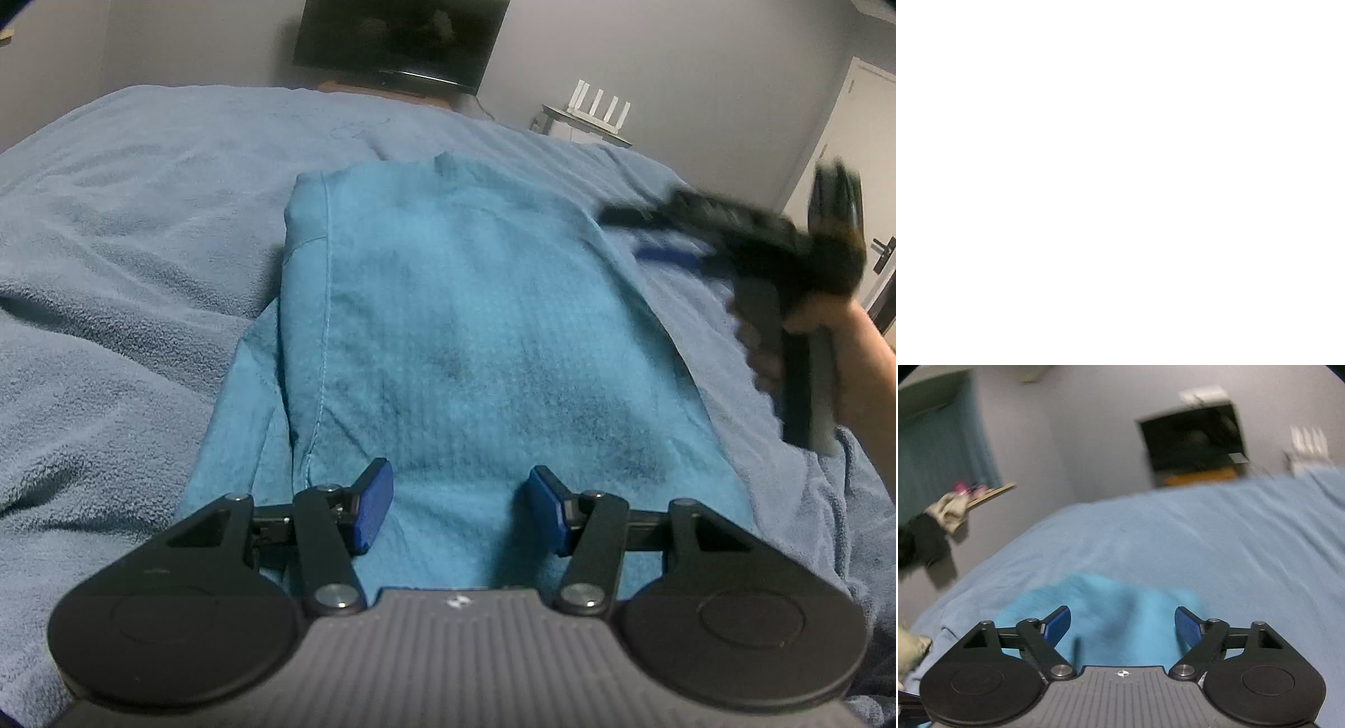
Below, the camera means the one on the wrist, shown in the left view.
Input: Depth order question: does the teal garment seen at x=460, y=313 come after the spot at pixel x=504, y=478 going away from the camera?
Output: yes
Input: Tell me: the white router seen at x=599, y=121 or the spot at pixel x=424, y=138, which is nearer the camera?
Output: spot at pixel x=424, y=138
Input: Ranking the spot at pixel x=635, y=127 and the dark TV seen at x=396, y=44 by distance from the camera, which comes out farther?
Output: spot at pixel x=635, y=127
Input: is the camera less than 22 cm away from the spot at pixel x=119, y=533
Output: yes
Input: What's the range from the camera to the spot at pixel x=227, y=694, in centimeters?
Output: 3.5
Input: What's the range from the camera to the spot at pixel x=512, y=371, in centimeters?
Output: 17.1
